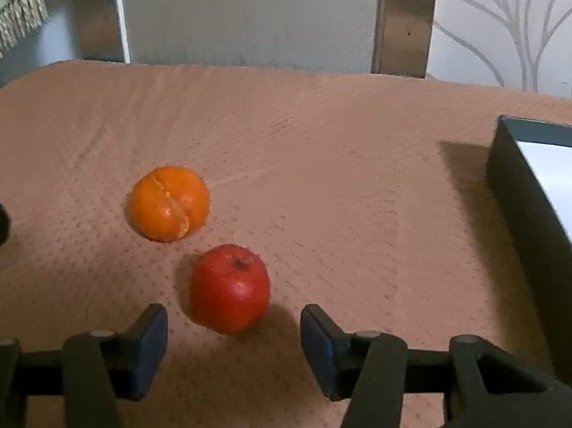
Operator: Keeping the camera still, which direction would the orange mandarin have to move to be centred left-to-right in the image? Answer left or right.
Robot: Right.
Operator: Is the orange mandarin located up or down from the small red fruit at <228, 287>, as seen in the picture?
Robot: Up.
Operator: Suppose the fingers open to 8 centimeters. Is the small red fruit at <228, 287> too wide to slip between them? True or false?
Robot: False.
